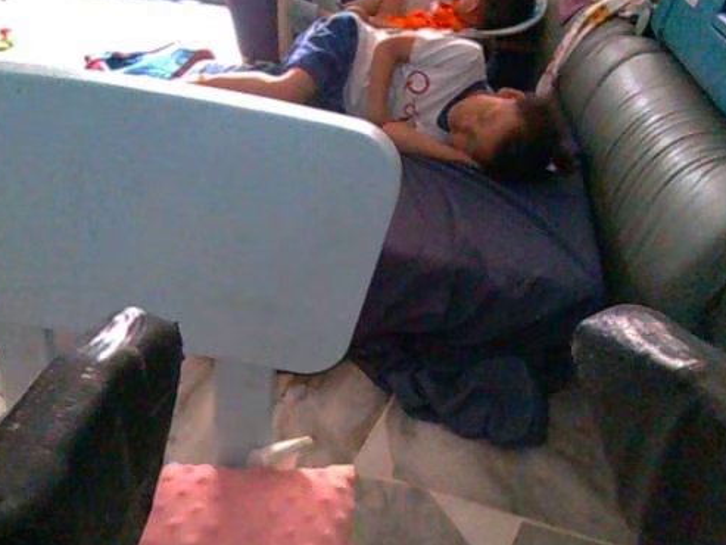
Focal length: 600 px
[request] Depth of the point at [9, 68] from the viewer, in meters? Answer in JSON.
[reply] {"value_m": 0.352}
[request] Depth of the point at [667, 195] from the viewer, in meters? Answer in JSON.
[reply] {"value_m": 0.830}
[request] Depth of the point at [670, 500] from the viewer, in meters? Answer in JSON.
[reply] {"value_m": 0.077}
